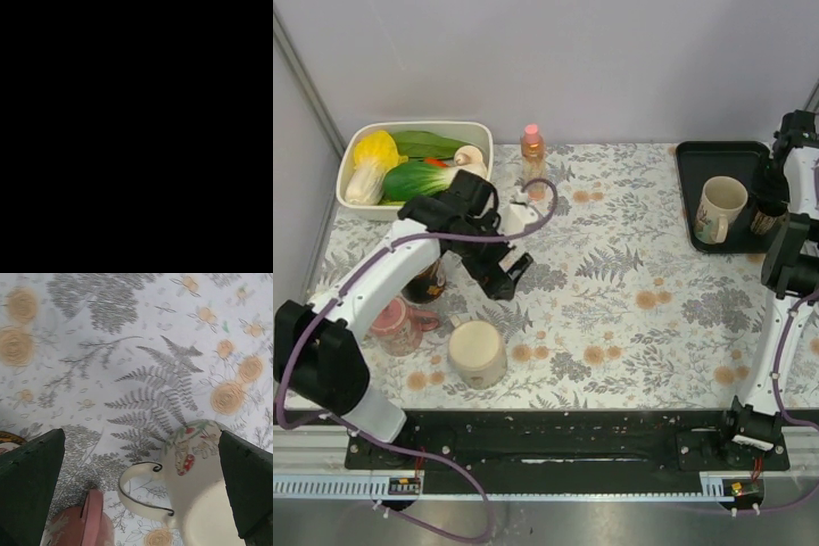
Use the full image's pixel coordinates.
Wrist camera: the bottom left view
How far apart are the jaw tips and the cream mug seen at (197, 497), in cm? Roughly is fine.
10
